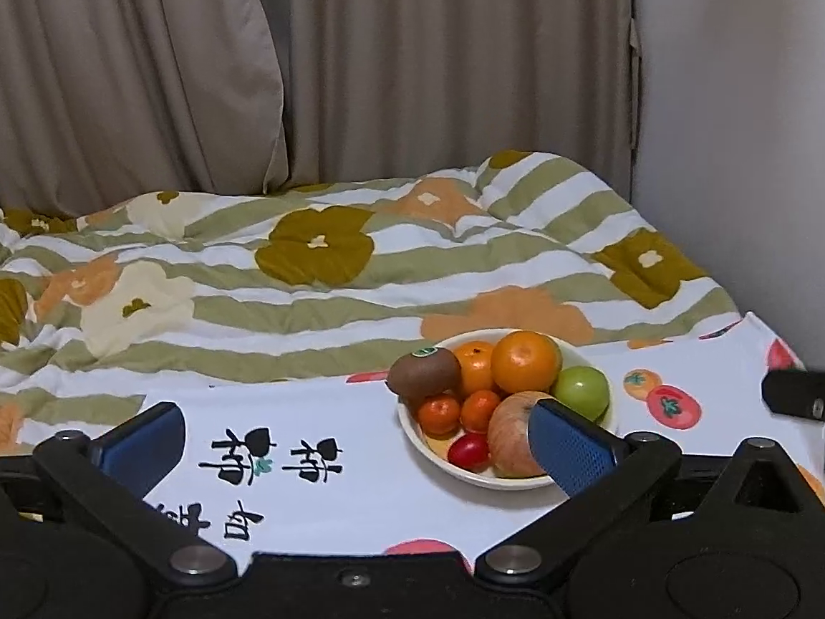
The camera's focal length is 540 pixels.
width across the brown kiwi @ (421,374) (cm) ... 4.2
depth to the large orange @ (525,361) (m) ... 0.436
